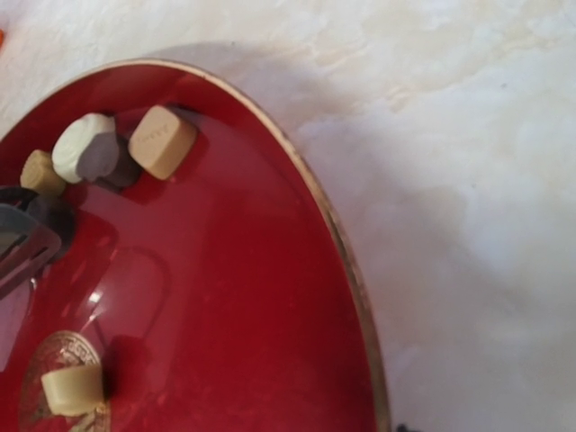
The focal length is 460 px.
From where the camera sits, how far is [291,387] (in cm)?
12.8

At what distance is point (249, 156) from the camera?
16.2 centimetres

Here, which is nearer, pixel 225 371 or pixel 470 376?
pixel 470 376

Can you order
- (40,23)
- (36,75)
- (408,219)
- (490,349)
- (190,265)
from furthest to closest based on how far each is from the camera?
1. (40,23)
2. (36,75)
3. (190,265)
4. (408,219)
5. (490,349)

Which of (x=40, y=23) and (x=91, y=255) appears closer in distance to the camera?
(x=91, y=255)

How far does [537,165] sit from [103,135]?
0.543 ft

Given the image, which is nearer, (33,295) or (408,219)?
(408,219)

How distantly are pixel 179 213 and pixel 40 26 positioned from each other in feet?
0.86

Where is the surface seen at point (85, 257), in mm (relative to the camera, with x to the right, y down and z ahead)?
(-89, 19, 197)

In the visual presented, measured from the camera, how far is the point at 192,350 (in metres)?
0.15

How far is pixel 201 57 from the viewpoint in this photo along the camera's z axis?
0.20 m

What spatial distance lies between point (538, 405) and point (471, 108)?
0.275 ft

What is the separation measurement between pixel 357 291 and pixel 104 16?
25.5cm

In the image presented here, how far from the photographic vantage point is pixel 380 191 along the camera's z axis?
0.446 feet

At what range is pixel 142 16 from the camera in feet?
0.79

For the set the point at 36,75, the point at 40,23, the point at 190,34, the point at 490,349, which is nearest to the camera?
the point at 490,349

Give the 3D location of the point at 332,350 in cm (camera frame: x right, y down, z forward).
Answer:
(1.3, 3.7, 12.4)

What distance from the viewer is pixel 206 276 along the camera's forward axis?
0.16m

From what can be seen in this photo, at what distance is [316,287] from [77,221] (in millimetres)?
134

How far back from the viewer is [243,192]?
0.522 feet

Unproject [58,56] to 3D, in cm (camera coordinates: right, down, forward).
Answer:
(-15.4, -10.9, 28.5)

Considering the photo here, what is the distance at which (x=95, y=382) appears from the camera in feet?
0.52

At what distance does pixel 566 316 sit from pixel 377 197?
0.06m
